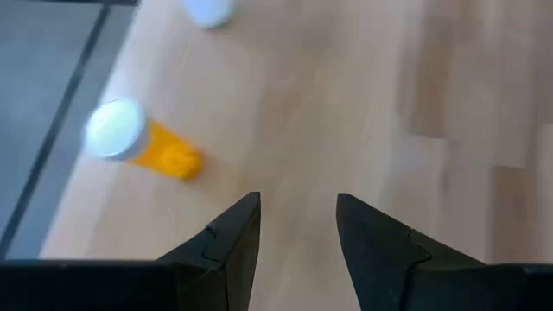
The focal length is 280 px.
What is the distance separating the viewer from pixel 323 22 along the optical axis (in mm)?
177

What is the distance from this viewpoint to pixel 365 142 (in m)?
0.150

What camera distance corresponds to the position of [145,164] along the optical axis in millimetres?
129

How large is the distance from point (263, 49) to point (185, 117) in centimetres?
6.6

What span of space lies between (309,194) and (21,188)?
187.5 centimetres

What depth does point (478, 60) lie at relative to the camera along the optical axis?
0.983ft

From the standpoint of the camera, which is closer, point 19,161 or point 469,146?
point 469,146

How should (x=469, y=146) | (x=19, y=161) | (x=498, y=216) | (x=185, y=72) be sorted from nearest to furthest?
(x=185, y=72) < (x=498, y=216) < (x=469, y=146) < (x=19, y=161)

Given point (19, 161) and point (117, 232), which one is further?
point (19, 161)

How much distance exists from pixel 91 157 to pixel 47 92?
1.877 metres

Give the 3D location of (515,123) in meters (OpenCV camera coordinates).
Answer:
(0.236, -0.035, 0.275)

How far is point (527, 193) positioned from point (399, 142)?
120 millimetres

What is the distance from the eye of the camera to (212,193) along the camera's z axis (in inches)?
6.29

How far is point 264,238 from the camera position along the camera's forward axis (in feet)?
0.484

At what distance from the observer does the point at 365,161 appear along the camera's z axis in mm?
148

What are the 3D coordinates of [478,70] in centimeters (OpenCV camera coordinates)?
(21.4, -9.4, 29.7)

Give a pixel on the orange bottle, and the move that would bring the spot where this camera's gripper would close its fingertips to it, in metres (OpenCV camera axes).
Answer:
(137, 144), offset (-0.067, -0.024, 0.003)

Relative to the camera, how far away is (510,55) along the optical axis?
0.294 meters
